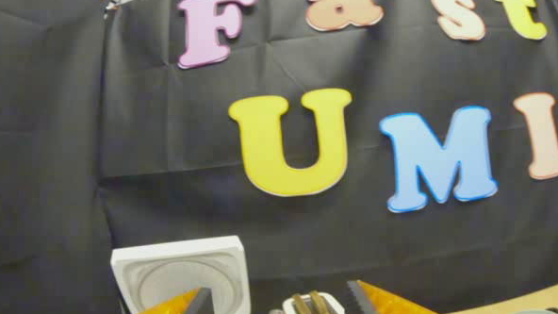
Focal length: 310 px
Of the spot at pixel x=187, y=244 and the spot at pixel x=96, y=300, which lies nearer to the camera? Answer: The spot at pixel x=187, y=244.
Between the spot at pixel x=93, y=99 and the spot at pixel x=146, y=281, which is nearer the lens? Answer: The spot at pixel x=146, y=281.
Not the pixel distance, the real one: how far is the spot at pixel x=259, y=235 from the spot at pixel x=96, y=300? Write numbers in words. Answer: Twenty-five inches.
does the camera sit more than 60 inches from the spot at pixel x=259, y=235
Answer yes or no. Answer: No.
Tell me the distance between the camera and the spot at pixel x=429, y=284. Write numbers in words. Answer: Thirty inches.
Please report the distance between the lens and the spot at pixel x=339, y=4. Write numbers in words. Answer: Thirty-four inches.
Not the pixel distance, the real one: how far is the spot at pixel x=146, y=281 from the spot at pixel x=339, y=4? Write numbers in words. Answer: Forty-one inches.
